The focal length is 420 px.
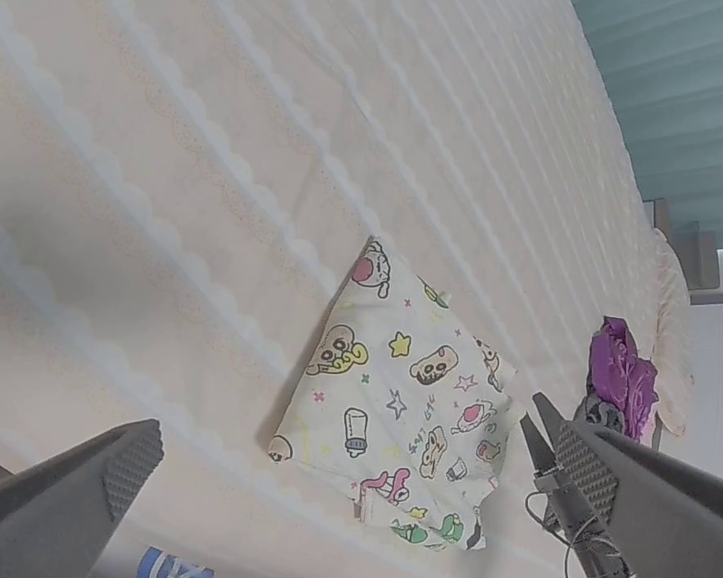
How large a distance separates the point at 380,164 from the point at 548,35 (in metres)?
0.72

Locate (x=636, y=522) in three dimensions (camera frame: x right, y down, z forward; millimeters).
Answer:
(50, 45, 67)

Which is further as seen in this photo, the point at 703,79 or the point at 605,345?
the point at 703,79

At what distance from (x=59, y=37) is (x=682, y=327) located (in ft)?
6.46

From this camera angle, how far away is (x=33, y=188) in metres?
0.20

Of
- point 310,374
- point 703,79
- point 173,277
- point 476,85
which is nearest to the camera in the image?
point 173,277

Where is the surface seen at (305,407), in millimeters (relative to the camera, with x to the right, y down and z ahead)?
(-39, 84, 295)

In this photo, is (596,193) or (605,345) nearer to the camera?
(605,345)

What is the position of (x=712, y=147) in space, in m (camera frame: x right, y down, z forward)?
(1.519, -0.549, 1.434)

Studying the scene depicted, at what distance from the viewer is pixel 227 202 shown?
285mm

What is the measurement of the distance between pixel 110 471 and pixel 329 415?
0.22m

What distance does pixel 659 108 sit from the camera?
56.35 inches

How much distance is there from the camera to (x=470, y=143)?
51.9 cm

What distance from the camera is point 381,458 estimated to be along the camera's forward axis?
323 millimetres

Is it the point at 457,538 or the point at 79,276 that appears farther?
the point at 457,538

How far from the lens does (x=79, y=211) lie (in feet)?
0.71

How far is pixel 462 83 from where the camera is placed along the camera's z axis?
0.51m

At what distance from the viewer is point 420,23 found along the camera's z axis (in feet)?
1.50

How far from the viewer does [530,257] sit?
63.6cm

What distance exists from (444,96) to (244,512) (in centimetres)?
47.8

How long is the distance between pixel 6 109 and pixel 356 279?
0.28 meters

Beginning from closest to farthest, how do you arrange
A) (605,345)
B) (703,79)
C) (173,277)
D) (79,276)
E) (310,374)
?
(79,276) < (173,277) < (310,374) < (605,345) < (703,79)

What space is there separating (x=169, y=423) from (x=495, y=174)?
1.638 feet
